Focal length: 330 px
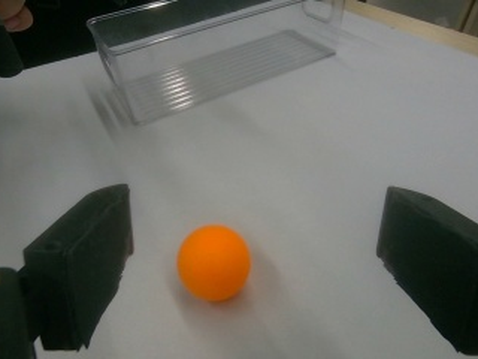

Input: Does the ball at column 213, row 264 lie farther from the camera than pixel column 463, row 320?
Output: yes
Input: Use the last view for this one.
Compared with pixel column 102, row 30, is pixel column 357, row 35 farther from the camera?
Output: yes
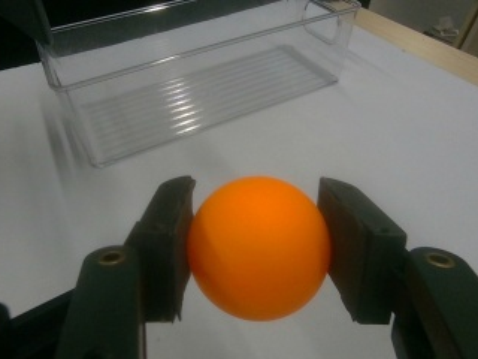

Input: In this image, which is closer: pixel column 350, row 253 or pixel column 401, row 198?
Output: pixel column 350, row 253
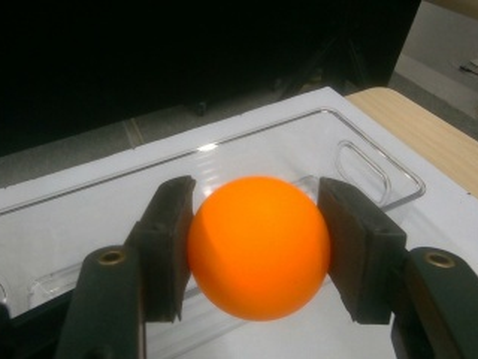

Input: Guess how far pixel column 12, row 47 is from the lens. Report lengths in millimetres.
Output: around 725 mm
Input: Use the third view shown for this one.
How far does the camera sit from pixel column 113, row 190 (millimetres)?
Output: around 212 mm
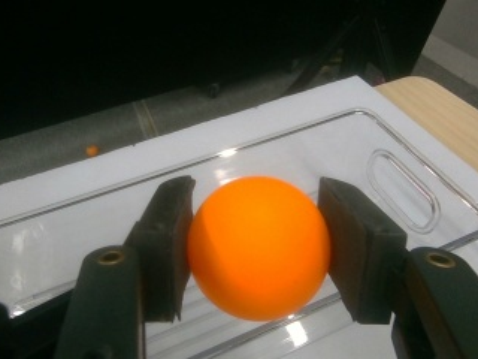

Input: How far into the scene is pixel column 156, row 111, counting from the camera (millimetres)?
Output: around 1321 mm
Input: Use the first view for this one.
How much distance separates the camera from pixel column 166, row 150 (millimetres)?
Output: around 281 mm
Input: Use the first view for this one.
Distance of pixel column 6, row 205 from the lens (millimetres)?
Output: around 244 mm
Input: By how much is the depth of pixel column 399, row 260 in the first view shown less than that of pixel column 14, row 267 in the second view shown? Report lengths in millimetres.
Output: 108 mm
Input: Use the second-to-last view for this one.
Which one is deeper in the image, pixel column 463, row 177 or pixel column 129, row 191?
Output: pixel column 463, row 177
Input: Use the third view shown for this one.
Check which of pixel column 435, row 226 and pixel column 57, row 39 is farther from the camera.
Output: pixel column 57, row 39
